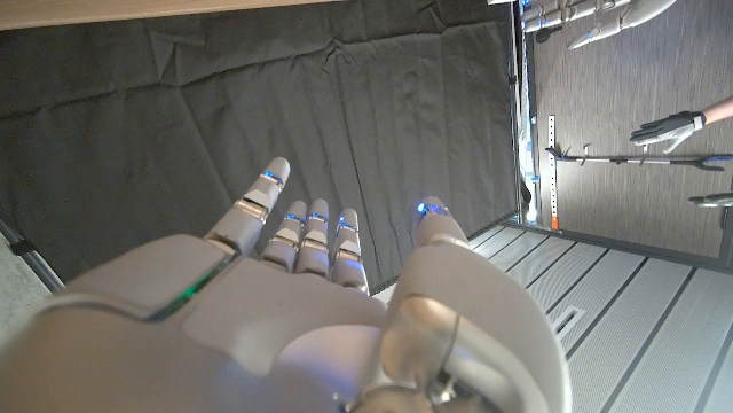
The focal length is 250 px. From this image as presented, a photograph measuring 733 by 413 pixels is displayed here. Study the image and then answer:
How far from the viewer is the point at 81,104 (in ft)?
1.666

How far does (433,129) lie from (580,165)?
189.7 cm

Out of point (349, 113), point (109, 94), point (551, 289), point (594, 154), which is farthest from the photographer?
point (594, 154)

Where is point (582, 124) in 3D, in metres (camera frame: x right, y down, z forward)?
(1.782, -0.656, 2.049)

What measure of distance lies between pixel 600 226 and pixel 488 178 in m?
1.570

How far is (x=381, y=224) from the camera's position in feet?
3.082

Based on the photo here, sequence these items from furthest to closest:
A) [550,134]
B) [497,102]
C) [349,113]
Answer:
[550,134] > [497,102] > [349,113]

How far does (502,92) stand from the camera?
3.779ft

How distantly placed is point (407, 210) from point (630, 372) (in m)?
1.305

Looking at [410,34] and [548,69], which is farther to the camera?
[548,69]

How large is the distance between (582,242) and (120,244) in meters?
2.778

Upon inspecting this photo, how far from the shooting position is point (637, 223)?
181.6cm

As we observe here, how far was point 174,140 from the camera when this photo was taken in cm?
59.4

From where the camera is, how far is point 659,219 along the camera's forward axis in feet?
5.610

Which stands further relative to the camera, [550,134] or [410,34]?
[550,134]

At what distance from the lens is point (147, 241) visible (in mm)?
626

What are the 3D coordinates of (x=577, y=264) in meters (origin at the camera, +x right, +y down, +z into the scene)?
(1.583, 0.350, 1.859)

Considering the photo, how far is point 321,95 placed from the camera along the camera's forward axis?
723 millimetres

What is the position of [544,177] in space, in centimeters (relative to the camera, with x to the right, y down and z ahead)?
(173.0, -30.8, 240.0)

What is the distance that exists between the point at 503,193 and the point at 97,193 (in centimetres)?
148.0

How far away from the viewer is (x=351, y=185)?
0.846 metres

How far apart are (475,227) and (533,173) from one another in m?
1.821
